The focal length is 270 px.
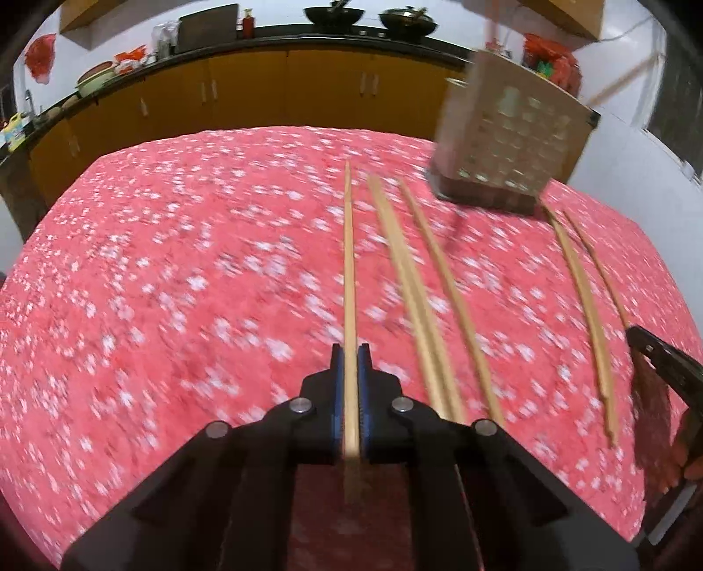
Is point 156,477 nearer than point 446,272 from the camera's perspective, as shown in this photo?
Yes

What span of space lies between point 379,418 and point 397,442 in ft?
0.03

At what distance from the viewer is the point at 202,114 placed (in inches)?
39.08

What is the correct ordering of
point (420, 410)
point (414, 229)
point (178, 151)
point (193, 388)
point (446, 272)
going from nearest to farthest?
1. point (420, 410)
2. point (193, 388)
3. point (446, 272)
4. point (414, 229)
5. point (178, 151)

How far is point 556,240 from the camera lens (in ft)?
0.73

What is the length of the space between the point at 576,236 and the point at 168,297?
0.41m

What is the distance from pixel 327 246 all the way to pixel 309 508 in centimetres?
15.1

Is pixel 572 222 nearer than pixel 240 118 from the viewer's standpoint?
Yes

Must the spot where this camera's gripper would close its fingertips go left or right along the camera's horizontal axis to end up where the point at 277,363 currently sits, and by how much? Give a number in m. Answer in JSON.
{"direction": "left", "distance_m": 0.036}

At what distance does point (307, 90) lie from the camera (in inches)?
39.29

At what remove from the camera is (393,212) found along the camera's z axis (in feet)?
0.67

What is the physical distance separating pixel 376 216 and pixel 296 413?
0.16 metres

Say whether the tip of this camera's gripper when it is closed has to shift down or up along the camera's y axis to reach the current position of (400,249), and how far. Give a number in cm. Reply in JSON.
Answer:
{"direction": "up", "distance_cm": 6.0}

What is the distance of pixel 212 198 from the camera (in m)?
0.20

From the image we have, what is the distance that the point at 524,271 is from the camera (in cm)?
18.4

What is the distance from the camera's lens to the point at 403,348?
5.38 inches

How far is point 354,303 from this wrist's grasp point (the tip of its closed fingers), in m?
0.03

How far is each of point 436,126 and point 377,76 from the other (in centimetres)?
41.1

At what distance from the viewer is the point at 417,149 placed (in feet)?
0.95

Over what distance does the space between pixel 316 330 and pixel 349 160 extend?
0.19 metres

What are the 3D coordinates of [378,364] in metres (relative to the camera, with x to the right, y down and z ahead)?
(0.014, 0.039, 0.130)

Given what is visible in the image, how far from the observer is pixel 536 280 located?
0.590ft

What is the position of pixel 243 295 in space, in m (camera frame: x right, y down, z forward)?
(-0.061, 0.005, 0.145)

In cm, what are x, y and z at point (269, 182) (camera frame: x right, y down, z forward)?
(-7.2, -9.2, 21.8)

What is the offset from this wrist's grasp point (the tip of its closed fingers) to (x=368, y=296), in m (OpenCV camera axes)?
(0.010, -0.029, 0.024)

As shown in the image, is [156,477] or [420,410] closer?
[156,477]

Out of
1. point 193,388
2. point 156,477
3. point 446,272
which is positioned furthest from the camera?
point 446,272
